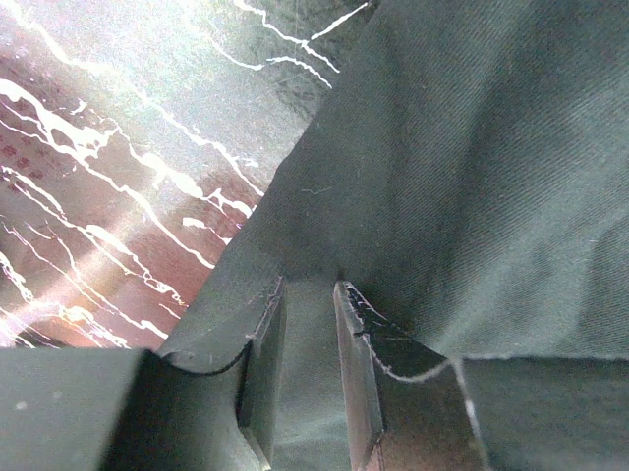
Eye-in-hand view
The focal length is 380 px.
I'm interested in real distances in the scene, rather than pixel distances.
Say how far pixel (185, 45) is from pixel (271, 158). roughly 0.044 meters
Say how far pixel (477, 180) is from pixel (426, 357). roughly 0.055 meters
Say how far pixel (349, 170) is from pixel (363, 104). roughly 0.021 meters
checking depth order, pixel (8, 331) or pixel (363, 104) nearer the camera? pixel (363, 104)
